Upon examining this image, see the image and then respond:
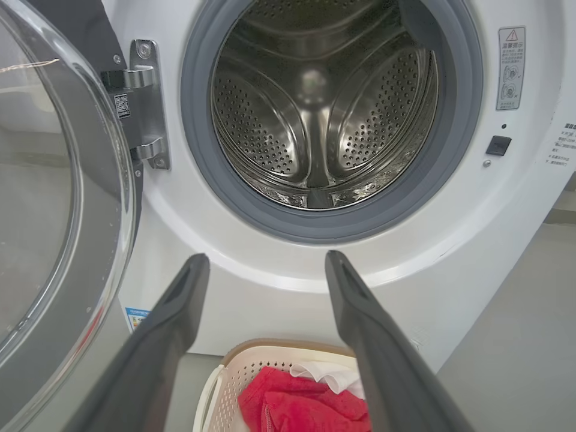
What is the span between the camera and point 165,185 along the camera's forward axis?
1.279 feet

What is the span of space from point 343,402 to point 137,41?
53.7cm

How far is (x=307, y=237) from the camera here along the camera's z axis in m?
0.450

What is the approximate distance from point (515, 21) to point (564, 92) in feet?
0.288

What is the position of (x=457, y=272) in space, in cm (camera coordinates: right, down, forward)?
(24.2, 8.1, 41.9)

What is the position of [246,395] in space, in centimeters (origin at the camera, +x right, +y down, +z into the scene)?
(-7.1, 30.7, 47.9)

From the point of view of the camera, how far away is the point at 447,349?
49.1 centimetres

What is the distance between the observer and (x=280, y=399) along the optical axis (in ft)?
1.484

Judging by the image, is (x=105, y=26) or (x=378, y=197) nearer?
(x=105, y=26)

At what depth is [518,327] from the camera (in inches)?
31.40

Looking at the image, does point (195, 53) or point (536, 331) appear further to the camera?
point (536, 331)

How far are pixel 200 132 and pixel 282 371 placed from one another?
0.415 metres

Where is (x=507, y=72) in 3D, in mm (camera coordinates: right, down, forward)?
(231, -151, 311)

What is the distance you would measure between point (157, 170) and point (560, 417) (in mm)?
934

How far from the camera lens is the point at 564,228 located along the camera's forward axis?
1188mm

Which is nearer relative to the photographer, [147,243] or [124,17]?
[124,17]

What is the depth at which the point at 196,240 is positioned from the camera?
1.416ft

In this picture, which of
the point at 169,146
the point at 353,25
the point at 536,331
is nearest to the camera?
the point at 169,146

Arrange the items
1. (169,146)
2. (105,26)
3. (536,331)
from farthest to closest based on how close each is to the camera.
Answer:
(536,331) > (169,146) > (105,26)

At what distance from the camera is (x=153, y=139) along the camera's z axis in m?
0.348

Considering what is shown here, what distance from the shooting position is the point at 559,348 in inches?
29.94

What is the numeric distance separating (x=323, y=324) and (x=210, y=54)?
0.443 m

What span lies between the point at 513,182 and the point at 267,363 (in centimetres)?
45.6
